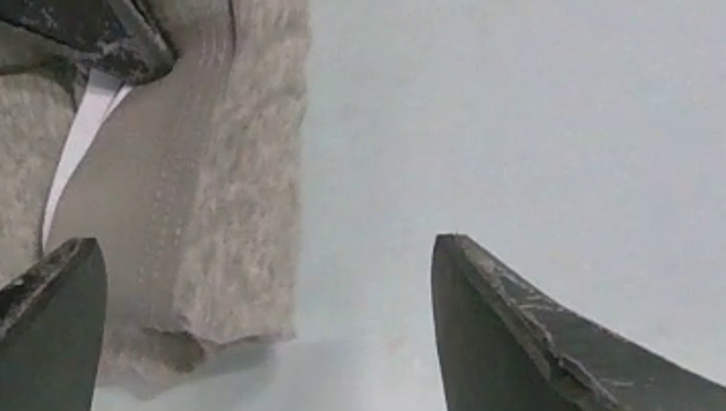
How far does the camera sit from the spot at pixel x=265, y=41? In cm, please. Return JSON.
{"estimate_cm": 20}
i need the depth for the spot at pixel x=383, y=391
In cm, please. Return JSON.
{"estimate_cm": 19}
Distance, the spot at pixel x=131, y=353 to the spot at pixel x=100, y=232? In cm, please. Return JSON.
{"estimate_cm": 3}
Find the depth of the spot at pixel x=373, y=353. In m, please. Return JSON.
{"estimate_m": 0.20}
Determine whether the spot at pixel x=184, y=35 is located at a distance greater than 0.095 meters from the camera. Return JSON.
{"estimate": true}
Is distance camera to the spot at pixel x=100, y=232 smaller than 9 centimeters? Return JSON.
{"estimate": false}
